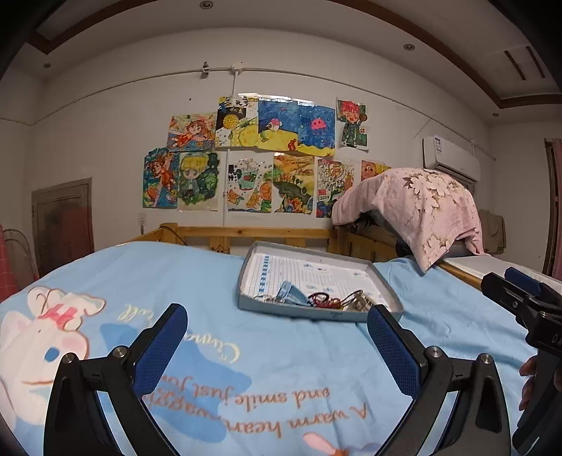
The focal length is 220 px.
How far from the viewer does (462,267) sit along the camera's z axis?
502 millimetres

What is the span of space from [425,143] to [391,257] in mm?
1207

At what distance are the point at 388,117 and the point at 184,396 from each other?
5.927 ft

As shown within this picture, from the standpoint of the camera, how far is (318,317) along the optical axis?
38.5 cm

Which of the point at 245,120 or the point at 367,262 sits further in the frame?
the point at 245,120

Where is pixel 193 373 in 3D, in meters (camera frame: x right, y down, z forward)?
(-0.104, 0.161, 0.219)

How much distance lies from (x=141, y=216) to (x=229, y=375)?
1270 mm

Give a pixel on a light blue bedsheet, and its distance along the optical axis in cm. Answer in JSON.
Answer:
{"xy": [316, 354], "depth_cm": 30.3}

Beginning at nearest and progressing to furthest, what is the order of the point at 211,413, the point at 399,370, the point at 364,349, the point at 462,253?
1. the point at 399,370
2. the point at 211,413
3. the point at 364,349
4. the point at 462,253

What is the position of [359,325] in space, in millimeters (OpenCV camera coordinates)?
(157, 157, 375)

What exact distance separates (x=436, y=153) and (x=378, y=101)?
58.8 centimetres

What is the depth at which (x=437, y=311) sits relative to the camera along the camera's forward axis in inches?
14.10

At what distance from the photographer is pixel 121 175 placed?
1.08 meters

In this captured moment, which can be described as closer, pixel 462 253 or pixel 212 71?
pixel 462 253

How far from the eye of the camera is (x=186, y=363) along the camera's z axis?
22.9cm

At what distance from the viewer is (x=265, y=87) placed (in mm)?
1110

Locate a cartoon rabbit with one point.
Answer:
(42, 337)

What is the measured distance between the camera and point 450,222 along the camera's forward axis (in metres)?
0.57

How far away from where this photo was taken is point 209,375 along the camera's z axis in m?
0.23
